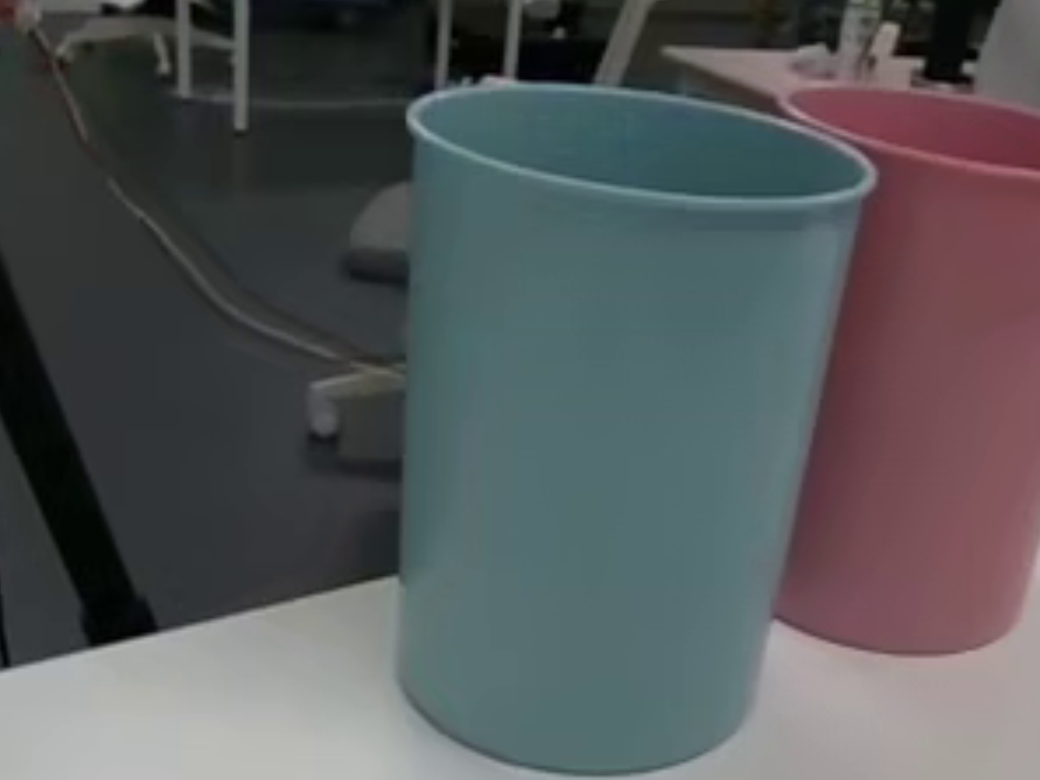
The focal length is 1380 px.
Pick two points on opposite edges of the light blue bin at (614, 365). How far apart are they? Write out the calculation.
True size ≈ 23.9 cm
Edge pixels: (627, 772), (641, 97)
Size in pixels = √((641 - 627)² + (772 - 97)²) = 675 px
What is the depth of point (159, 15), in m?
4.330
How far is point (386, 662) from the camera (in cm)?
49.9
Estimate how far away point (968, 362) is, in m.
0.503
